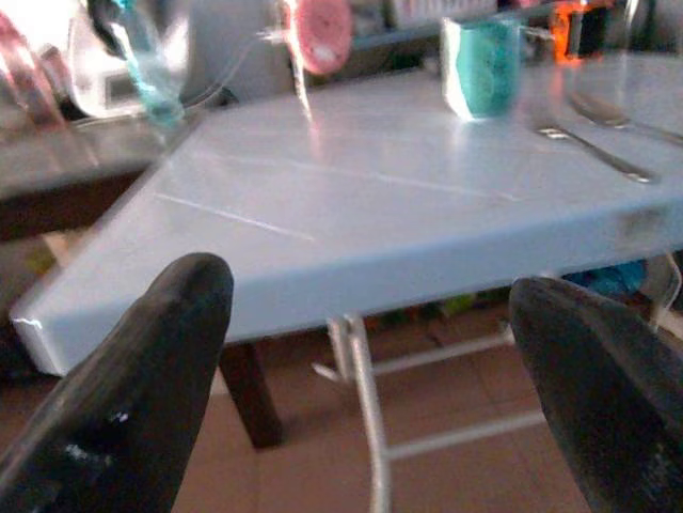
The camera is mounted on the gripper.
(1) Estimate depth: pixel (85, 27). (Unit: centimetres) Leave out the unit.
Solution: 100.9
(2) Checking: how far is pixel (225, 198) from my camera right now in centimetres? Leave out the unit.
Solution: 39.3
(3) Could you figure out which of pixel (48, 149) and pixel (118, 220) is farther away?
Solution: pixel (48, 149)
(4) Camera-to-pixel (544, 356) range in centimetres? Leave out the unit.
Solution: 8.6
